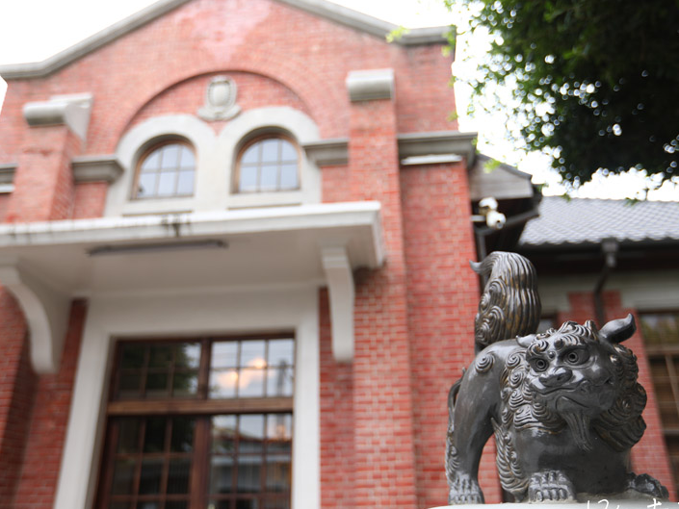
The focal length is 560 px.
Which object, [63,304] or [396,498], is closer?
[396,498]

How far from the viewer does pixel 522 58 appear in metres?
5.93

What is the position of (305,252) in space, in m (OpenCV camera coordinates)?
(-0.37, -0.02, 6.16)

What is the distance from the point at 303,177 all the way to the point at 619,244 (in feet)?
15.5

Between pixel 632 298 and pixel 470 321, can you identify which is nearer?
pixel 470 321

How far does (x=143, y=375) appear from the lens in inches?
278

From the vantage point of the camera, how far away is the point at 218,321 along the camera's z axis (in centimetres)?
686

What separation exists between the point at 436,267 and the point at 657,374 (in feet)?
14.0

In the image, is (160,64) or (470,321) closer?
(470,321)

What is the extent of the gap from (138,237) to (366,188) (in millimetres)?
2666

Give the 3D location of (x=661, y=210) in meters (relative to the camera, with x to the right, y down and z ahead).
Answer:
(6.22, -0.86, 10.81)

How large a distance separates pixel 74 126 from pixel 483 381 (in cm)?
729

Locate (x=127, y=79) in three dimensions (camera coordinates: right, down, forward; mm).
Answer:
(-3188, -2636, 8566)

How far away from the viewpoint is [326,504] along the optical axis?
5.83 meters

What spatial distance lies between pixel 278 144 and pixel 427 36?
8.51 ft

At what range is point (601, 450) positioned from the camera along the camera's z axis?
227cm

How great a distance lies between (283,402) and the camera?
6538 millimetres

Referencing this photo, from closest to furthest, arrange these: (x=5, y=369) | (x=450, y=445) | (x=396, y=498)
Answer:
(x=450, y=445)
(x=396, y=498)
(x=5, y=369)

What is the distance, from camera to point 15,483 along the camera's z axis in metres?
6.45

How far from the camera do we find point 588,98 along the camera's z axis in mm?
6122

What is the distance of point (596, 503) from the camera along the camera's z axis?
79.9 inches

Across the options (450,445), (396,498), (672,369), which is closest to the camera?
(450,445)

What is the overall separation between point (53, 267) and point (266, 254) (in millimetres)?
2487
